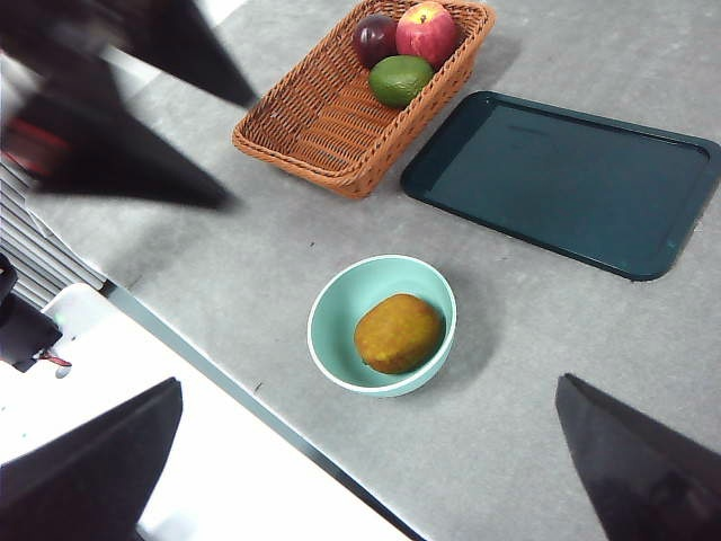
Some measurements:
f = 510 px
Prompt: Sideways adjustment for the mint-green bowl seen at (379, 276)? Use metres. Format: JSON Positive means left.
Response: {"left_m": -0.008}

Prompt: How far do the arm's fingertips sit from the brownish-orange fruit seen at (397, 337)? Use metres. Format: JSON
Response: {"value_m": 0.272}

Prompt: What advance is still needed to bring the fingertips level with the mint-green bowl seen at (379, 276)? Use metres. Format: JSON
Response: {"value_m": 0.304}

